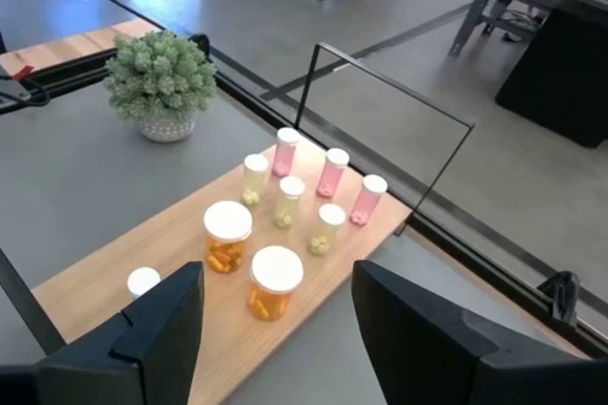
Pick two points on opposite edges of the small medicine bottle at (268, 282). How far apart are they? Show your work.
Actual size ≈ 3.9 cm
Edge pixels: (252, 281), (299, 285)
Apparent size = √((299 - 252)² + (285 - 281)²) = 47 px
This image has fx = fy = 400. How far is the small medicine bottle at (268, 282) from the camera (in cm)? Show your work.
Depth = focal length × actual size / apparent size = 400 × 3.9 / 47 = 33.2 cm
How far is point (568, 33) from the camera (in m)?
1.895
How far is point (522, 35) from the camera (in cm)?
248.1
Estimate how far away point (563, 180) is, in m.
1.939
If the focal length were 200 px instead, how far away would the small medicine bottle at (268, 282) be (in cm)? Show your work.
Depth = focal length × actual size / apparent size = 200 × 3.9 / 47 = 16.6 cm
